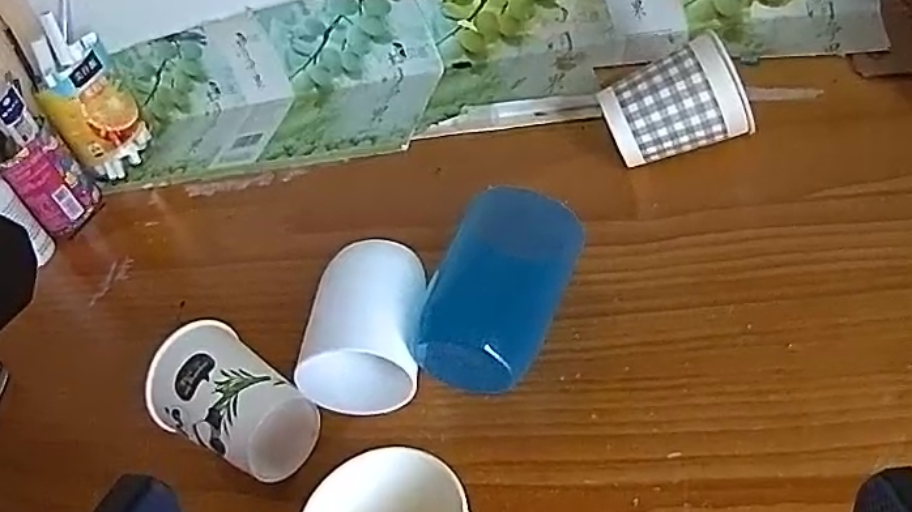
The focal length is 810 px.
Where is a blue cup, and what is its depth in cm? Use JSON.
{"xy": [512, 250], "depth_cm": 41.8}
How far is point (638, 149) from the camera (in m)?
0.488
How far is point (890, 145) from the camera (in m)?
0.462
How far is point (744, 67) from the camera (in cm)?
56.1
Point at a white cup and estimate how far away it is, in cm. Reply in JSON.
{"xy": [361, 327], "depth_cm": 41.1}
